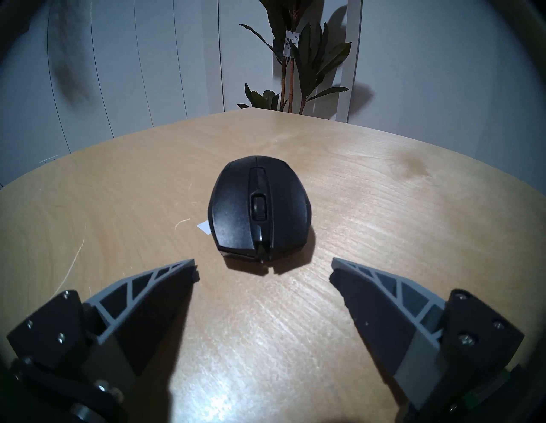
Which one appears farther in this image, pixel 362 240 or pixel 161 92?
pixel 161 92

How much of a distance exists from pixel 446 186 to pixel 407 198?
0.225 ft

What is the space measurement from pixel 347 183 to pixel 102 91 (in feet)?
7.258

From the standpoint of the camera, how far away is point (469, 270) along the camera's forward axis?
0.110 metres

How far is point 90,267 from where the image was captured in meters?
0.116

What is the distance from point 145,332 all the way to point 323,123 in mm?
434

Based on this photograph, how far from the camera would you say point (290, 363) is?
7.8cm

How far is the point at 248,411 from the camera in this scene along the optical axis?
6.4cm

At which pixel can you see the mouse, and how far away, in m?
(260, 206), 0.121 m

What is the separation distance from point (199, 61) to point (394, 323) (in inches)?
90.38

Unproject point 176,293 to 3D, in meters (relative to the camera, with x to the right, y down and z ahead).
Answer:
(-0.043, 0.038, 0.091)

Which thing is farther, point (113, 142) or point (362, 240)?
point (113, 142)

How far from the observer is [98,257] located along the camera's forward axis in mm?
124

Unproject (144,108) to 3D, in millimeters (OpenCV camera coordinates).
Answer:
(-1209, -986, 1835)

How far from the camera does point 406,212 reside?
162mm

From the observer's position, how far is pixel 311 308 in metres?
0.098

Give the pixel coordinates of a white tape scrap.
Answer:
(204, 227)

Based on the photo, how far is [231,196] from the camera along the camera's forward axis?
5.00 inches

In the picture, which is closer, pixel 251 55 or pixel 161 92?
pixel 251 55
